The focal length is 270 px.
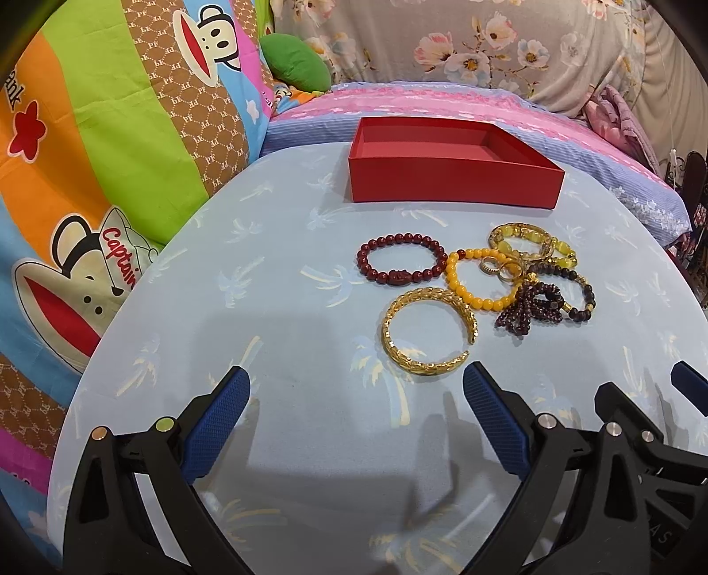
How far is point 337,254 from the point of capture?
215 mm

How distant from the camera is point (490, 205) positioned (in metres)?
0.25

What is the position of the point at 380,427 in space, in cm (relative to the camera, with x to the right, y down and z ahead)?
(1.3, 6.8, 12.0)

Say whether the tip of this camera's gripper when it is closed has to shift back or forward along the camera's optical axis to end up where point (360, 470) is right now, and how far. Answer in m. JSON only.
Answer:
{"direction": "back", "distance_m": 0.025}

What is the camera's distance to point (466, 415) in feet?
0.39

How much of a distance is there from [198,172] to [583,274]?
0.47 m

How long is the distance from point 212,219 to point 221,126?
7.47 inches

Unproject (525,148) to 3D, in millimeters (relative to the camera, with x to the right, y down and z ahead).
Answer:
(236, -190, 284)

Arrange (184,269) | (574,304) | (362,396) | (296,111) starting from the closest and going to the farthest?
(362,396) → (574,304) → (184,269) → (296,111)

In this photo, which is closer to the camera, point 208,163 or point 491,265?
point 491,265

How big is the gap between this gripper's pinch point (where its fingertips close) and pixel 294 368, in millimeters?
39

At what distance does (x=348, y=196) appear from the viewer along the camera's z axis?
0.28 m

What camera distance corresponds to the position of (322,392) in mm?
136

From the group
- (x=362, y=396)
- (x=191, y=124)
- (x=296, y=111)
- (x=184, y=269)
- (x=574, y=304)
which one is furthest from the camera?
(x=296, y=111)

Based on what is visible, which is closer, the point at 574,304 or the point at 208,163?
the point at 574,304

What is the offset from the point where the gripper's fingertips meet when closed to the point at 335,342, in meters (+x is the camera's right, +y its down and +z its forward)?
(-0.011, -0.003, 0.027)

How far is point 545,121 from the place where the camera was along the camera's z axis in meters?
0.61

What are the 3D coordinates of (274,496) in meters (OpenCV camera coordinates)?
(-0.038, 0.098, 0.096)

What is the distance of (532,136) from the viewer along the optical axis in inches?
16.27

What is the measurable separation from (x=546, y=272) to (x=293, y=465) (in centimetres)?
22.0

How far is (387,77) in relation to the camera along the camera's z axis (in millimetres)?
967

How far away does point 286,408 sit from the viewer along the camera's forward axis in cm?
13.0

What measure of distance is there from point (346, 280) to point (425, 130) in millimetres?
364

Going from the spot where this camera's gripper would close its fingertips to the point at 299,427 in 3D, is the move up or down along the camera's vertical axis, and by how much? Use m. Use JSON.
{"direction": "down", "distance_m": 0.035}

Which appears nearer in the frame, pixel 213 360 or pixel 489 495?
pixel 489 495

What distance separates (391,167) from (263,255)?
14.3cm

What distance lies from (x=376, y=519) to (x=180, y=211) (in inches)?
14.79
